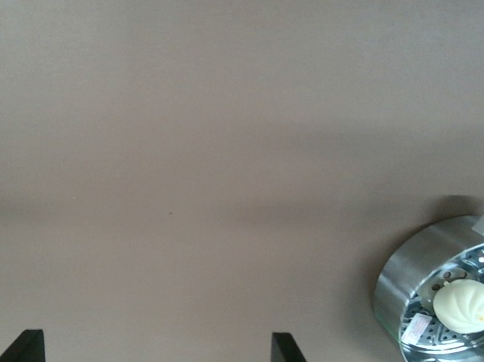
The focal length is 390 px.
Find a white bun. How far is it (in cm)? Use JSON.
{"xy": [465, 304], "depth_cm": 53.4}
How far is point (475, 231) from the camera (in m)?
0.485
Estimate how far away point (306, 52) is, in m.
0.463
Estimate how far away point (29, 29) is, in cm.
45.3
